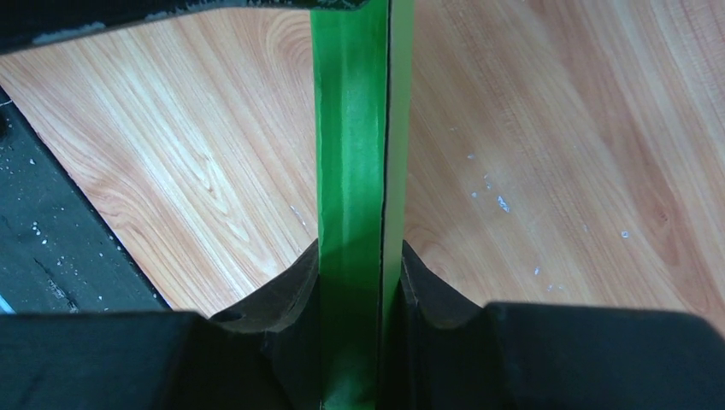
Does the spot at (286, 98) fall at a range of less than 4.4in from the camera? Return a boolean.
false
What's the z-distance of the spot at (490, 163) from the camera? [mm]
165mm
